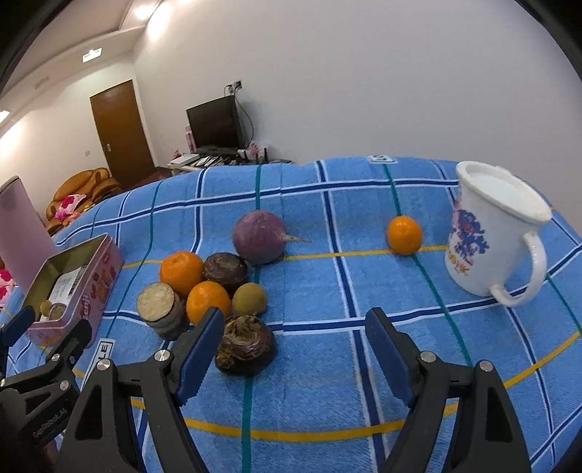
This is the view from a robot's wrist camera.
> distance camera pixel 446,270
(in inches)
7.2 inches
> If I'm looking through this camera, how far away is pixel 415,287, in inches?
6.8 inches
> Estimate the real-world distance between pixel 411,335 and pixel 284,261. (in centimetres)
13.4 centimetres
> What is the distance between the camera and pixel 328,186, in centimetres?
23.6 centimetres
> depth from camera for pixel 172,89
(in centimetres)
188.1 centimetres
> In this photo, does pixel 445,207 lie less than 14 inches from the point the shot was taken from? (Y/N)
Y
